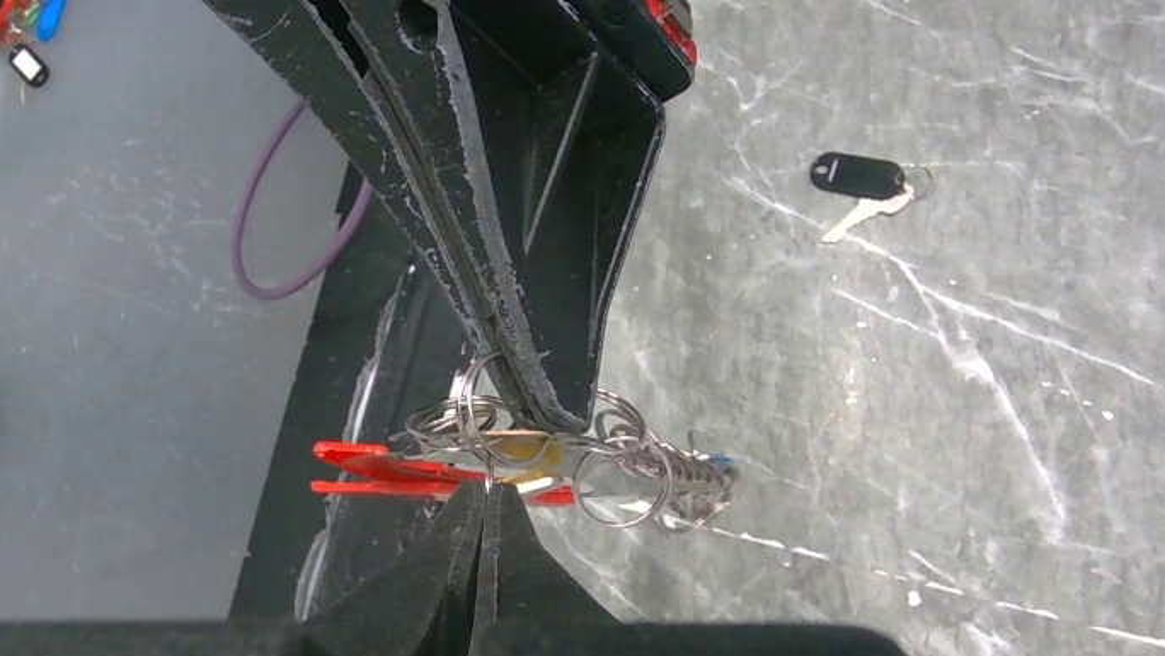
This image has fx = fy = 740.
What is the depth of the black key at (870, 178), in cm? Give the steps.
Real size: about 4.8 cm
Opposite edges: (812, 169), (902, 183)
Size in the image = sqrt((902 - 812)^2 + (183 - 169)^2) = 91 px
Depth = focal length * real size / size in the image = 740 * 4.8 / 91 = 39.0 cm
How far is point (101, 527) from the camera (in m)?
0.505
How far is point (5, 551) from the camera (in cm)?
52.5
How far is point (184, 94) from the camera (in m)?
0.551
